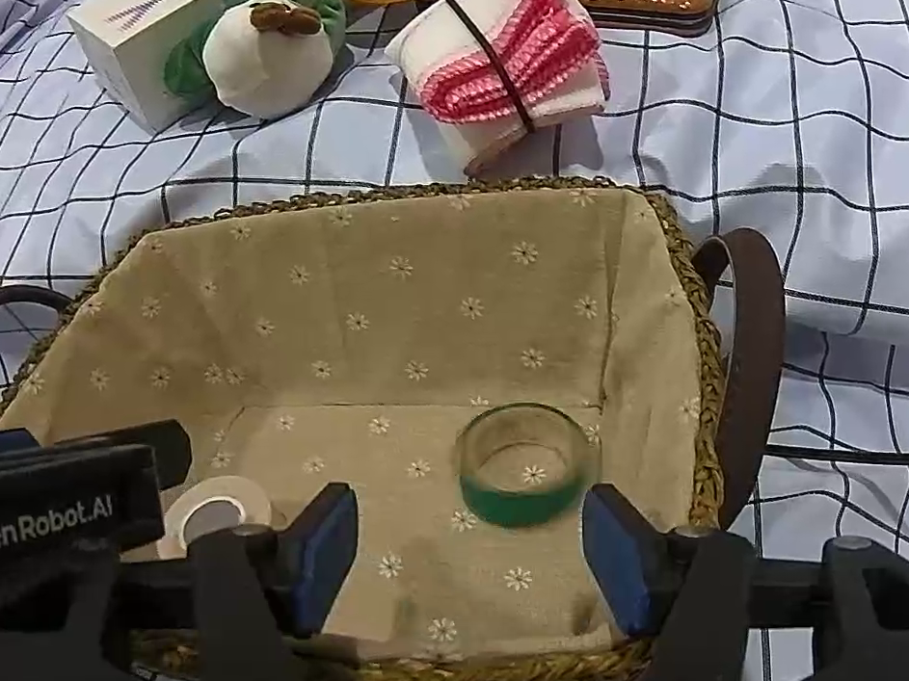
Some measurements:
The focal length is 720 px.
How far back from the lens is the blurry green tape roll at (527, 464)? Roughly 26.4 cm.
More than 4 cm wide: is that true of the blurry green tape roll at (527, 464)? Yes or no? Yes.
